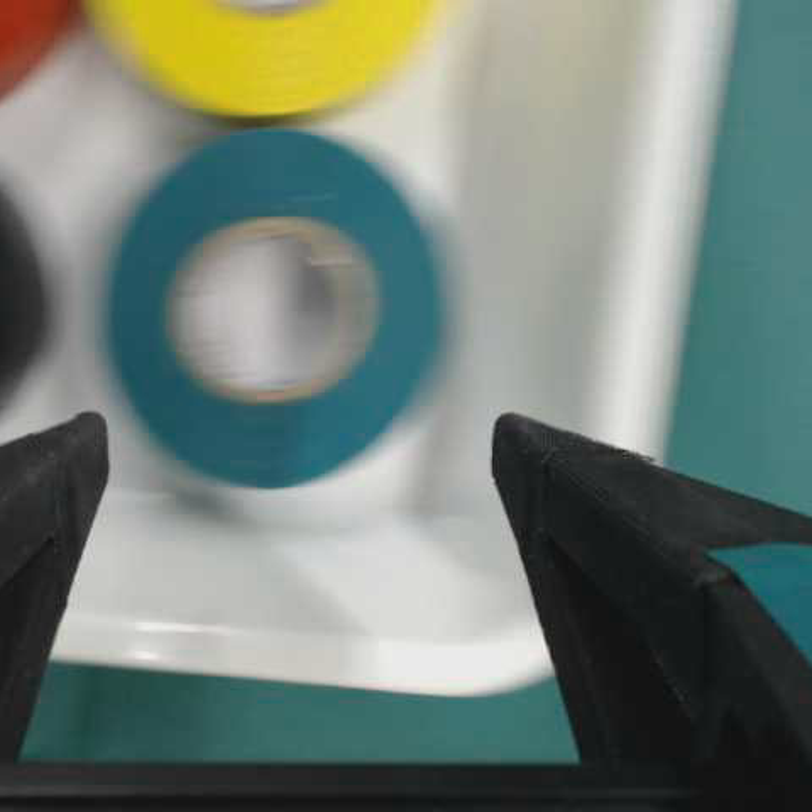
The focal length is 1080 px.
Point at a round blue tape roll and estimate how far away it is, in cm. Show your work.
Location: (268, 173)
Edge pixels: (150, 428), (392, 187)
Size in pixels = sqrt((392 - 150)**2 + (428 - 187)**2) = 342 px
True size ~ 6.8 cm
Depth = focal length * true size / size in pixels = 1080 * 6.8 / 342 = 21.5 cm
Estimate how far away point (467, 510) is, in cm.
22.9
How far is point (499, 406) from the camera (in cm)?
22.8
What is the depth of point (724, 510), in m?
0.111
